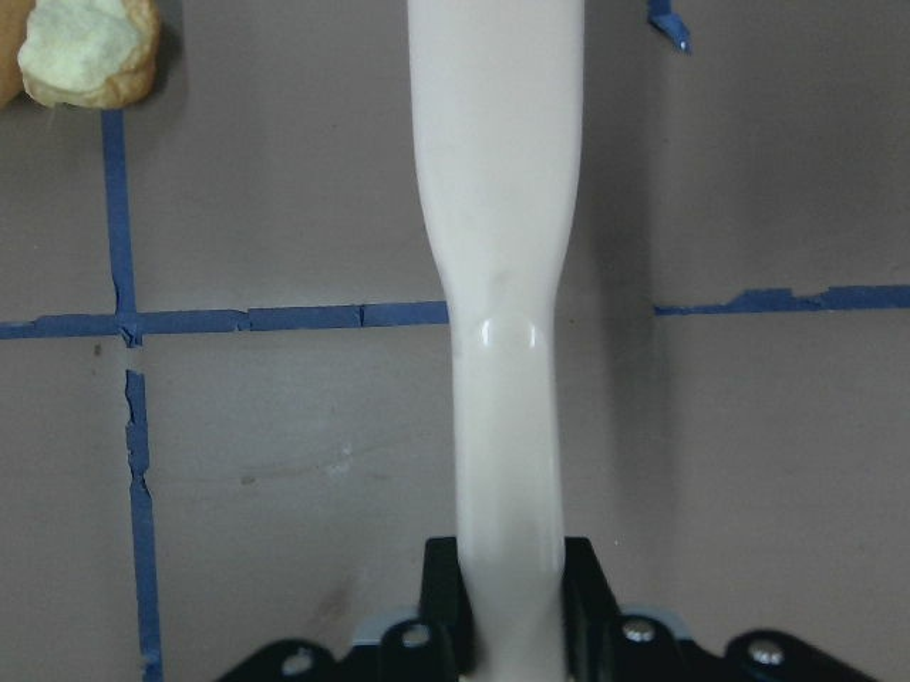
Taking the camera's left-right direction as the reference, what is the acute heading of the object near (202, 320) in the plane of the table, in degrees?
about 0 degrees

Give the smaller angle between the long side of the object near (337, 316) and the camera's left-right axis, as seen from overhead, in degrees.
about 2 degrees

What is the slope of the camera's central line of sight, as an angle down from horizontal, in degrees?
about 86 degrees

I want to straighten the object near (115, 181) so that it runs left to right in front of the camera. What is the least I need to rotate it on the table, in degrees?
about 86 degrees

